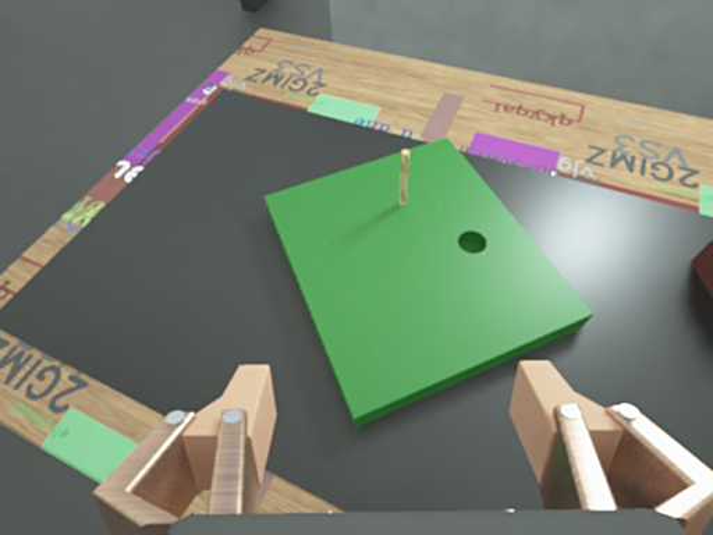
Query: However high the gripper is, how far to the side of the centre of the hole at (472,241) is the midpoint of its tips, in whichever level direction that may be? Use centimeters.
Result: 18 centimeters
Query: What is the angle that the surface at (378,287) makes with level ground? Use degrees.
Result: 0 degrees
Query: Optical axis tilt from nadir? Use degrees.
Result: 34 degrees
